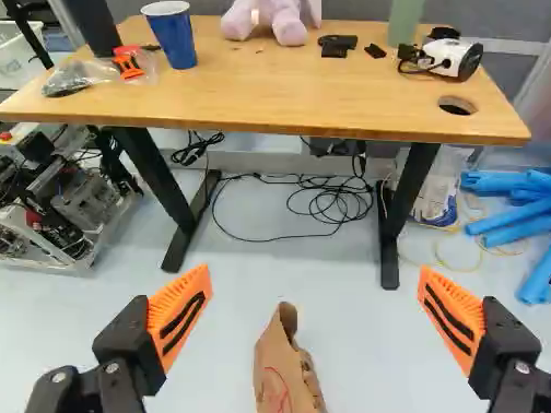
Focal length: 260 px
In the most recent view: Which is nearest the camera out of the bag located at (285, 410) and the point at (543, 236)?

The bag located at (285, 410).

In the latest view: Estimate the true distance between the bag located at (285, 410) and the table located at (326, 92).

Around 73.2 centimeters.

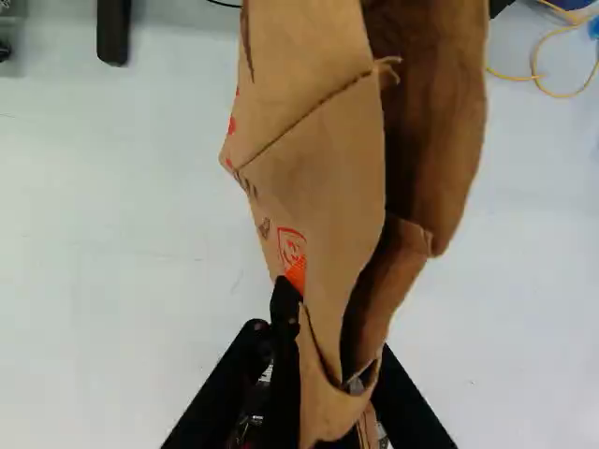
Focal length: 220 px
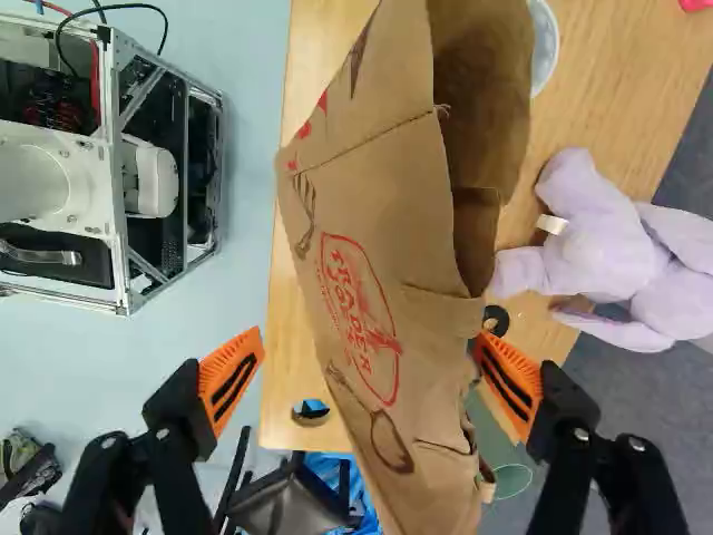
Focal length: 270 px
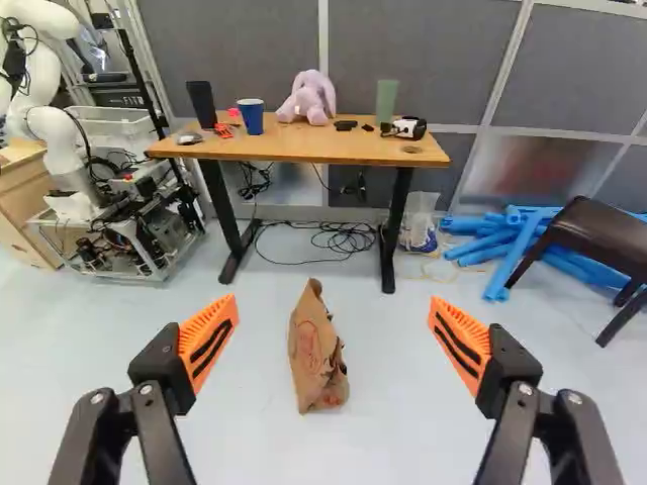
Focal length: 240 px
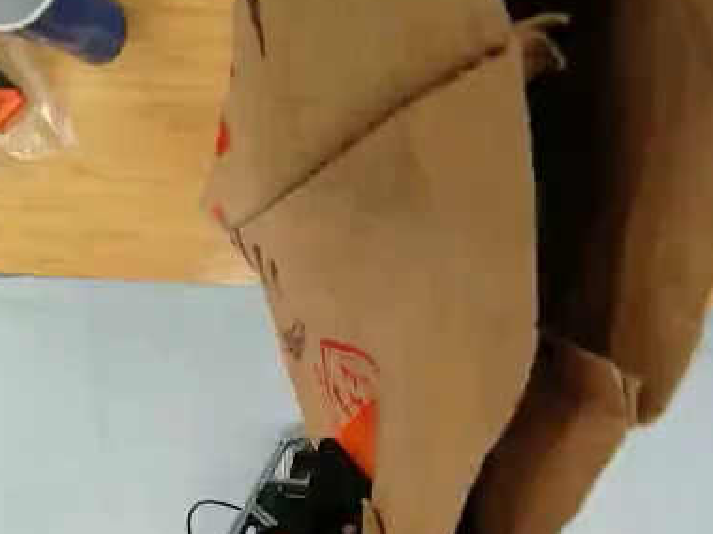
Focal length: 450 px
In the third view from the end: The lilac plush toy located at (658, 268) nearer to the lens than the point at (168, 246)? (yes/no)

Yes.

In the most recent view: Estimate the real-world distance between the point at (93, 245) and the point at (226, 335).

Around 75.1 centimeters.

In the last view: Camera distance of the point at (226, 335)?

Around 121.4 centimeters.

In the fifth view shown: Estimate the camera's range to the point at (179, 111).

Around 48.2 centimeters.

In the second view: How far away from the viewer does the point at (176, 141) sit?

Around 61.9 centimeters.

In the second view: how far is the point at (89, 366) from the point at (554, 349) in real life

Around 156.6 centimeters.

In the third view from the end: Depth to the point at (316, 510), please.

Around 111.8 centimeters.

